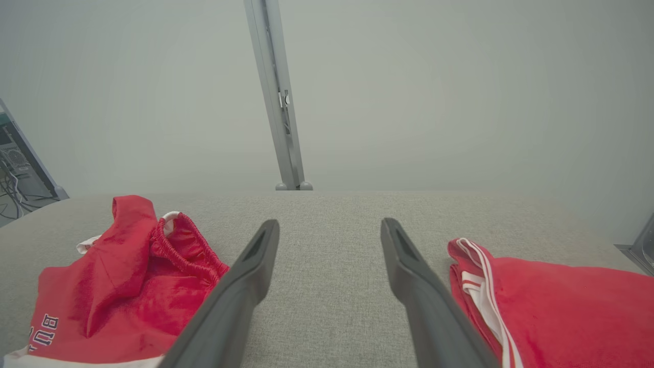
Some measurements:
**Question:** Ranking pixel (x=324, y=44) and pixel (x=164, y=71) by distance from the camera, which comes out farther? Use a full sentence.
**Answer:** Between pixel (x=324, y=44) and pixel (x=164, y=71), the more distant from the lens is pixel (x=164, y=71).

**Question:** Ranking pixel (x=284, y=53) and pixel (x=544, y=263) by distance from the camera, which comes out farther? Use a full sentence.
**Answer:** Between pixel (x=284, y=53) and pixel (x=544, y=263), the more distant from the lens is pixel (x=284, y=53).

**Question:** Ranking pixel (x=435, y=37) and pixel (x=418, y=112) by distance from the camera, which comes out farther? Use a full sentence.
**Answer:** Between pixel (x=435, y=37) and pixel (x=418, y=112), the more distant from the lens is pixel (x=418, y=112).

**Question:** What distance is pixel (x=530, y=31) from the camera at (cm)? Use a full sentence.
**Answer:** Seen from the camera, pixel (x=530, y=31) lies at a depth of 47.1 cm.

